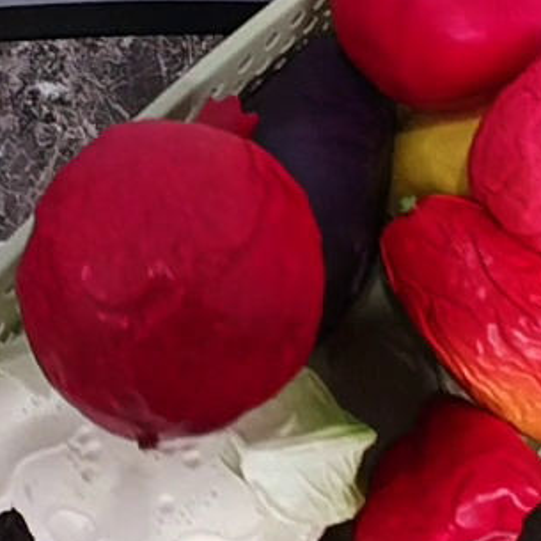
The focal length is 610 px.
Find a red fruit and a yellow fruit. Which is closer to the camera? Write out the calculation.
Red fruit: pixel (171, 268), depth ≈ 10.9 cm
Yellow fruit: pixel (431, 144), depth ≈ 21.8 cm
Depths: 10.9 < 21.8
Closer: red fruit
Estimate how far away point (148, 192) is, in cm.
11.4
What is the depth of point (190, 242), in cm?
11.1
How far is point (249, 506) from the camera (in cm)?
15.0
